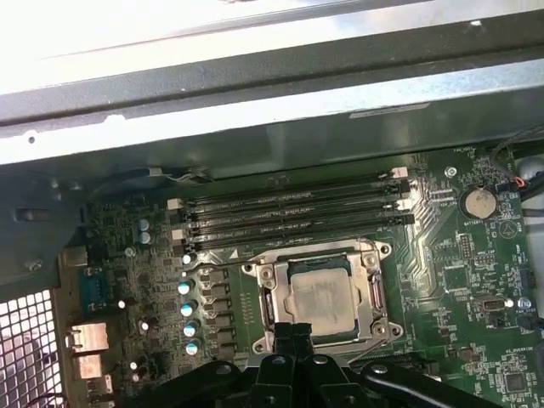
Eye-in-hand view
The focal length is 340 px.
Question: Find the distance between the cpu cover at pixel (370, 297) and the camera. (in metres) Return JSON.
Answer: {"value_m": 0.22}

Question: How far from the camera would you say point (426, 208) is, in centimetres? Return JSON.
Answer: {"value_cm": 23}

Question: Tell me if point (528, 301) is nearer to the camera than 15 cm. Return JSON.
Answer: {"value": false}

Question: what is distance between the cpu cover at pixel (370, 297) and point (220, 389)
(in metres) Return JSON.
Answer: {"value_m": 0.14}

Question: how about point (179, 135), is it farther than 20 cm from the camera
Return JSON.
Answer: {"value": false}

